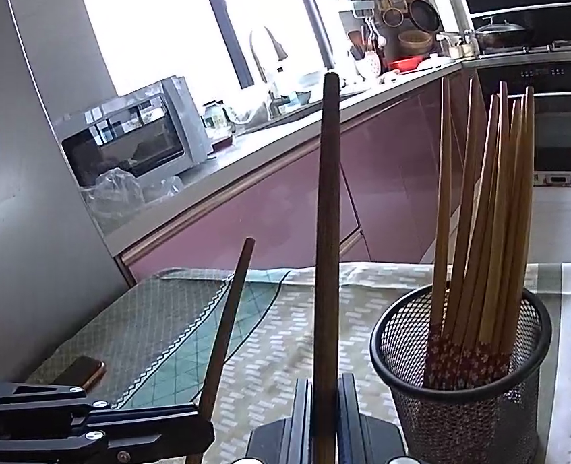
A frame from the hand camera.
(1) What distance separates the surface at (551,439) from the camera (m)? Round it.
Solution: 0.19 m
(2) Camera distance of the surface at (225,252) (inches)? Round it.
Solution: 36 in
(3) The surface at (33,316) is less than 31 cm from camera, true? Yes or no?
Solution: No
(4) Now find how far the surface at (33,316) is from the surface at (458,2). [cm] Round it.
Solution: 285 cm
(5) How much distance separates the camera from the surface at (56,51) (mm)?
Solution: 1114 mm
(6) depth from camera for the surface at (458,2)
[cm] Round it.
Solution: 229 cm
